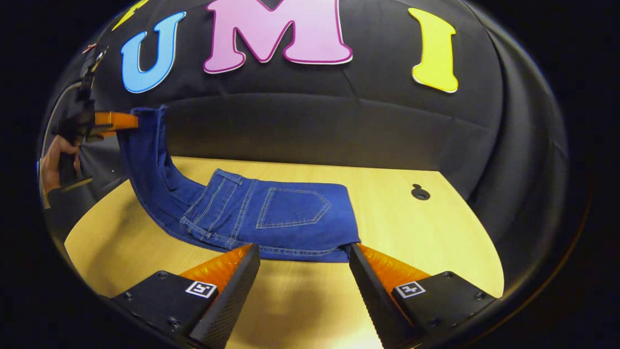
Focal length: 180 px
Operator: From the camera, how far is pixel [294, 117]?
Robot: 436 millimeters.
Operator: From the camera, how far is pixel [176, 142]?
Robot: 528 millimeters.
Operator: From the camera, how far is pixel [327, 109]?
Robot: 413 millimeters.
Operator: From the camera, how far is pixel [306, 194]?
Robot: 363 millimeters.
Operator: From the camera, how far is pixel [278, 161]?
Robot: 557 millimeters.
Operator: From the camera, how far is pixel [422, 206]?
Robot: 354 millimeters.
